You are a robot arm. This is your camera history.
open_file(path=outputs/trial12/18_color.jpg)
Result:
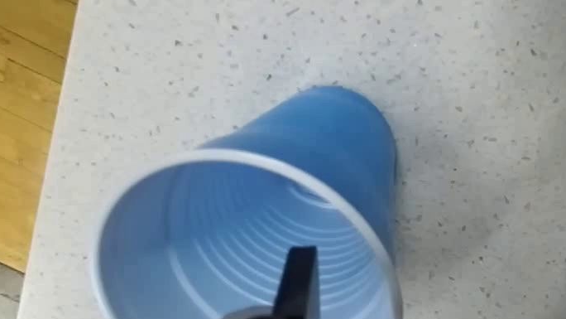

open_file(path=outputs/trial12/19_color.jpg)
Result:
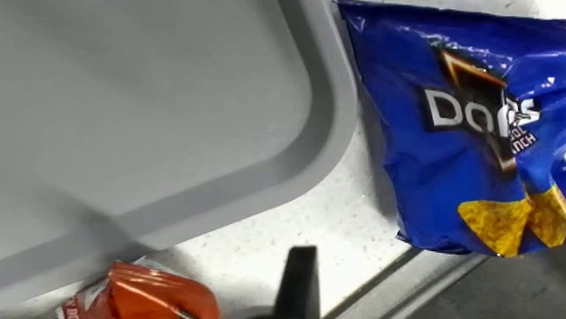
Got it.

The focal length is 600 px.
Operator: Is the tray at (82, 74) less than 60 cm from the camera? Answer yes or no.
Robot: yes
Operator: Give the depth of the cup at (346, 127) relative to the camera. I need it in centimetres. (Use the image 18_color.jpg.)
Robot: about 21.2 cm
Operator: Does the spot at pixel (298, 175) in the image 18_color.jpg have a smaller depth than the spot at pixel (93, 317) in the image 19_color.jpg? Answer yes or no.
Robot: yes
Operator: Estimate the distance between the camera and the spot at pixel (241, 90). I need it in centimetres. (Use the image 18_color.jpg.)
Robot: about 28.0 cm
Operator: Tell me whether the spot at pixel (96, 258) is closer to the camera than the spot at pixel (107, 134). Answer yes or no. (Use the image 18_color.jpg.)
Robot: yes
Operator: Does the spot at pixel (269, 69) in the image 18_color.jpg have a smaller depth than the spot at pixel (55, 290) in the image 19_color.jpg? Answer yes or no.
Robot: yes
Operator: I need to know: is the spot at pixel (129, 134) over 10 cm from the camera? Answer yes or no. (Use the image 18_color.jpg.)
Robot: yes
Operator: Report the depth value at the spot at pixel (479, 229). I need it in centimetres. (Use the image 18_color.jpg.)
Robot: about 27.1 cm
